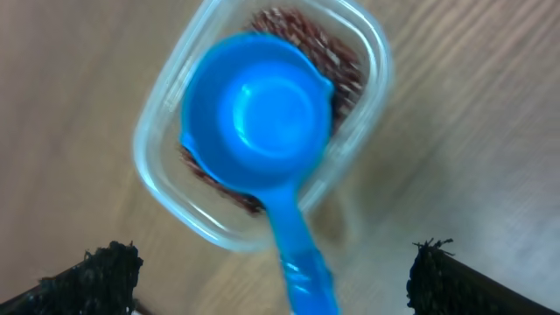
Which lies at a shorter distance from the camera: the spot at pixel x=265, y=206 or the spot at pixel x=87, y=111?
The spot at pixel x=265, y=206

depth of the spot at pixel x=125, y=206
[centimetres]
Around 26.8 cm

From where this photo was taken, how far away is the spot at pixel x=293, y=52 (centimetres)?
Around 17.2 cm

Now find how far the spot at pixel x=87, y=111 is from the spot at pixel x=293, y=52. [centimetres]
Around 21.3 cm

